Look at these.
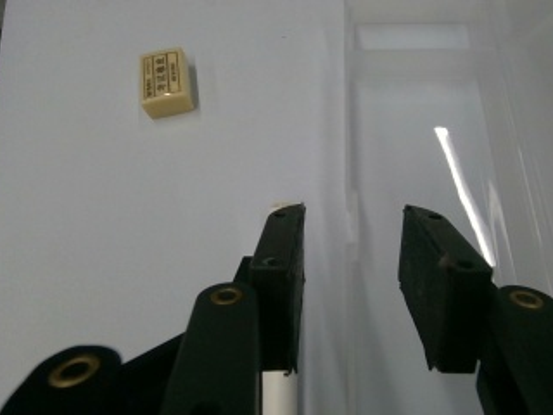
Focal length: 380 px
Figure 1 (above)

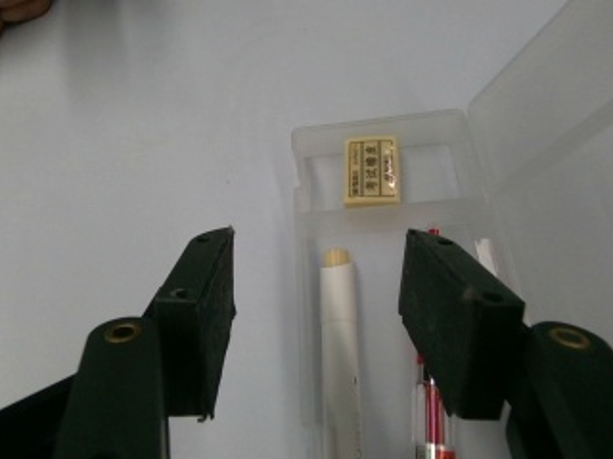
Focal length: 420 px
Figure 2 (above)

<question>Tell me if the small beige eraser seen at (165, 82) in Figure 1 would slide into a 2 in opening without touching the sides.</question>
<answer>Yes</answer>
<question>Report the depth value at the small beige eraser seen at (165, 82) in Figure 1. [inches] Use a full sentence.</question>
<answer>The scene depth at the small beige eraser seen at (165, 82) in Figure 1 is 7.3 in.</answer>
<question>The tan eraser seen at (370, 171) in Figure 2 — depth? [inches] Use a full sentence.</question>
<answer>The image puts the tan eraser seen at (370, 171) in Figure 2 at a depth of 6.7 in.</answer>
